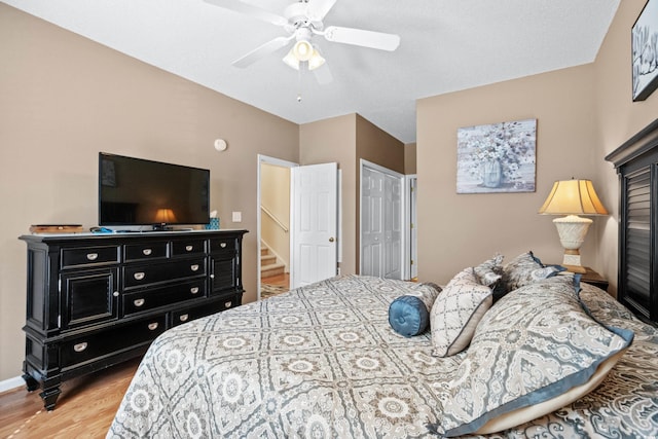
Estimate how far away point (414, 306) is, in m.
1.410
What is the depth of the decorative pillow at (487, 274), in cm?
157.1
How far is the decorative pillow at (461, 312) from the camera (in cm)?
121.3
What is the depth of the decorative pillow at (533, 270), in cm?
153.2
